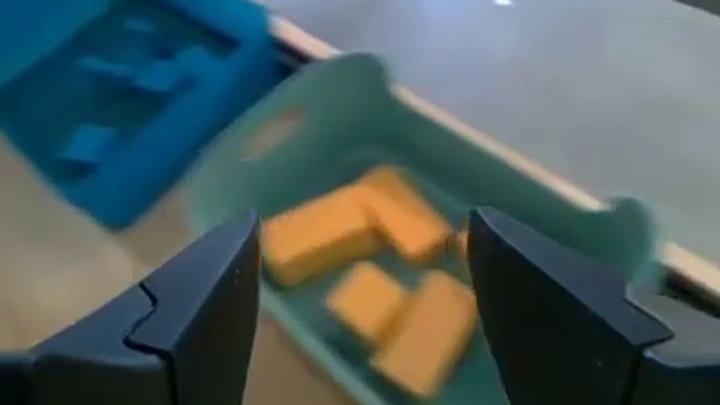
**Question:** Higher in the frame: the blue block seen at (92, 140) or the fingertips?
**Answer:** The blue block seen at (92, 140)

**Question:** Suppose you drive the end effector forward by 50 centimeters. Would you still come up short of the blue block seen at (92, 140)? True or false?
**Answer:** False

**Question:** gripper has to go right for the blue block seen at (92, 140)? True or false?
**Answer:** False

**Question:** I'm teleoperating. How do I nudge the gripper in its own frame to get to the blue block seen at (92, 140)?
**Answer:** Left 17.0 centimeters, down 9.4 centimeters, forward 28.9 centimeters

